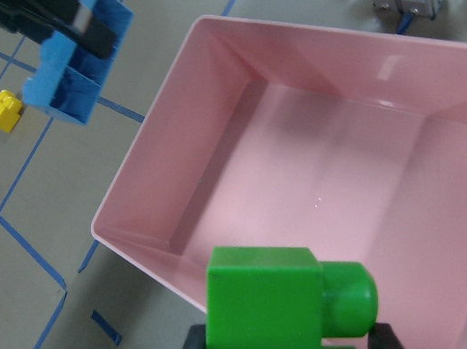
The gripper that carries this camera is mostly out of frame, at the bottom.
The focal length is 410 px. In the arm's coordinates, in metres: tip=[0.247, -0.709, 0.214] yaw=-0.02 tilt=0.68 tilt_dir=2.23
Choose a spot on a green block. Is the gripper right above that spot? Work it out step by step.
Green block: pixel (270, 324)
Where the gripper would land: (289, 347)
Gap right in the image ≈ 0.009 m (as if seen from straight overhead; perspective puts the point's pixel left of the landing spot)
Gap up in the image ≈ 0.005 m
Image right, in the arm's axes = (cos(yaw), sin(yaw)) = (cos(-0.02), sin(-0.02)) = (1.000, -0.020)
Image up, in the arm's axes = (-sin(yaw), cos(yaw)) = (0.020, 1.000)
Move = gap right × image right + gap up × image up = 0.009 × (1.000, -0.020) + 0.005 × (0.020, 1.000) = (0.009, 0.005) m
New position = tip + move = (0.247, -0.709) + (0.009, 0.005) = (0.256, -0.704) m
Distance to move = √(0.009² + 0.005²) = 0.010 m
Lined up (within 0.02 m)? 0.010 < 0.02, so yes
